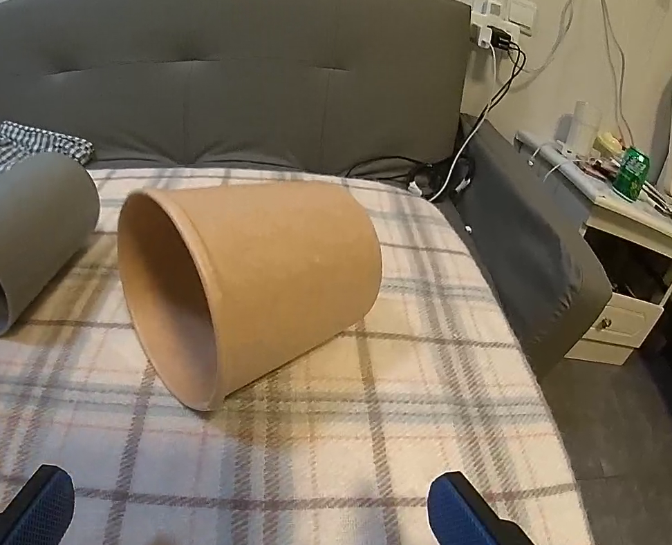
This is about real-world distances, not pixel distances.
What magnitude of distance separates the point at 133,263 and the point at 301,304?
0.086m

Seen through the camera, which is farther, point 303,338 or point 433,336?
point 433,336

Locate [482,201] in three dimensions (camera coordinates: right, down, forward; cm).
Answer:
(29.0, -14.6, 79.8)

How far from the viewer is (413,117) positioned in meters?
0.884

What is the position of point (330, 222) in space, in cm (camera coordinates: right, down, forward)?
(-0.2, -2.0, 16.7)

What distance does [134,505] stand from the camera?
0.122 m

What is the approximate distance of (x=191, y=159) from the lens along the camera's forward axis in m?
0.886

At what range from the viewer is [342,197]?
18.2 centimetres

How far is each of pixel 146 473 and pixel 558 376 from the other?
1.081 m

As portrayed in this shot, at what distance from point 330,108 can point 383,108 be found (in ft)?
0.366

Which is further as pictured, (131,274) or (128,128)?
(128,128)

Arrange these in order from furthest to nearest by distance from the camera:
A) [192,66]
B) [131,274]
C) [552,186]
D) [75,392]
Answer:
[552,186] > [192,66] > [131,274] > [75,392]

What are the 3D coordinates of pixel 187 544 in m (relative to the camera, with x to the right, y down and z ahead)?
(-0.048, 0.092, 0.116)

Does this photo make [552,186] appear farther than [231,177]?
Yes

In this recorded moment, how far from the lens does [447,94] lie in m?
0.865

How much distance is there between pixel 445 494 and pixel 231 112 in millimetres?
889

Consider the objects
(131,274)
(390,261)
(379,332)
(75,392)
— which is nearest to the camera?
(75,392)

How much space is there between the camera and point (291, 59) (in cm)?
81.1

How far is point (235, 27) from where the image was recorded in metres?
0.771

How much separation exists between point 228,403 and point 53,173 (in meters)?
0.161

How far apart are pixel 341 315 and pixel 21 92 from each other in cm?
104.5

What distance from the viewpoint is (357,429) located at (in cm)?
17.1

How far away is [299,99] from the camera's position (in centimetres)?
85.1
